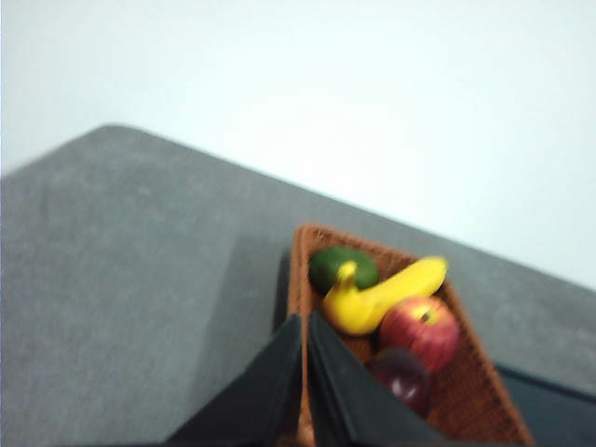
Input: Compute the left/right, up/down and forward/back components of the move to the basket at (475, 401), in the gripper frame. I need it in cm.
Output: Move 14.4 cm right, 19.8 cm down and 18.2 cm forward.
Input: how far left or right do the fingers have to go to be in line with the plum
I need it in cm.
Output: Approximately 7.2 cm right.
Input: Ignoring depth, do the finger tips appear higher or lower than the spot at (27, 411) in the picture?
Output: The finger tips are higher in the picture.
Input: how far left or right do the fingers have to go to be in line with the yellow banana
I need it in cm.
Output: Approximately 7.7 cm right.
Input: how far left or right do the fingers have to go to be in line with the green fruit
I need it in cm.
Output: Approximately 6.5 cm right.
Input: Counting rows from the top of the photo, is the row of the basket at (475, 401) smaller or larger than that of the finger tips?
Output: The row number is larger for the basket at (475, 401).
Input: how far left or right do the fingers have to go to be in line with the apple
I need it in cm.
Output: Approximately 10.0 cm right.
